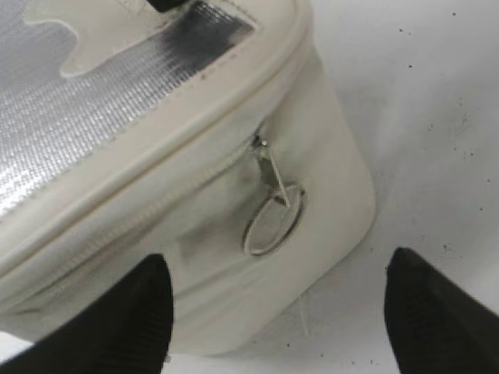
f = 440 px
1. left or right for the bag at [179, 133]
left
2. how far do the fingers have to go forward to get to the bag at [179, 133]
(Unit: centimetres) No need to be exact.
1
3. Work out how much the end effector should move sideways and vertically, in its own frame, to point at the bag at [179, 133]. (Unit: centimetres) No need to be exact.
2 to the left / 4 up
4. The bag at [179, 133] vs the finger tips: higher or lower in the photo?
higher
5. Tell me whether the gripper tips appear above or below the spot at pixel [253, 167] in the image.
below
